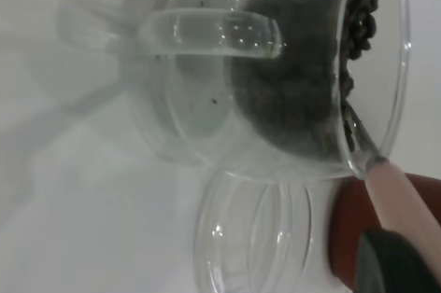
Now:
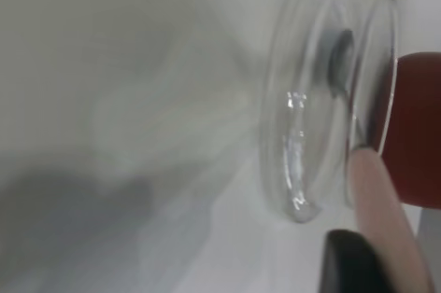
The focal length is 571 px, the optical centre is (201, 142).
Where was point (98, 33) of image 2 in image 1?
[45, 268]
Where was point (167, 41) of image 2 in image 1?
[96, 253]
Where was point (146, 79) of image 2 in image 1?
[81, 279]
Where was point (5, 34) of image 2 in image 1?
out of view
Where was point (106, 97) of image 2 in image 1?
out of view
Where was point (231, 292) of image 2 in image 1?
out of view
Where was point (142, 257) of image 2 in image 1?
out of view
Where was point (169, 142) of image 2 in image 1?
out of view
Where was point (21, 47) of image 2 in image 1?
out of view
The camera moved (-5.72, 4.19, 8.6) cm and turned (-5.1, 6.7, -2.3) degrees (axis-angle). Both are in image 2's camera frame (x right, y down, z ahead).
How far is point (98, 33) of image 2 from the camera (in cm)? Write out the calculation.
In image 1: (45, 268)
Lens distortion: small
With the camera's turn undone = (45, 268) rotated by (5.1, -6.7, 2.3) degrees = (-31, 212)
Shift in y = 212 - 33 = 179 px
Pixels from centre = 212 - 142 = 70 px
Depth = (focal length × move down - pixels from centre × move ahead) / shift = (571 × 4.19 - 70 × 8.6) / 179 = (2392.49 - 602) / 179 = 1790.49 / 179 = 10.0 cm
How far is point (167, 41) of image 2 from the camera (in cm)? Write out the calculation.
In image 1: (96, 253)
Lens distortion: small
With the camera's turn undone = (96, 253) rotated by (5.1, -6.7, 2.3) degrees = (23, 198)
Shift in y = 198 - 41 = 157 px
Pixels from centre = 198 - 142 = 56 px
Depth = (focal length × move down - pixels from centre × move ahead) / shift = (571 × 4.19 - 56 × 8.6) / 157 = (2392.49 - 481.6) / 157 = 1910.89 / 157 = 12.2 cm
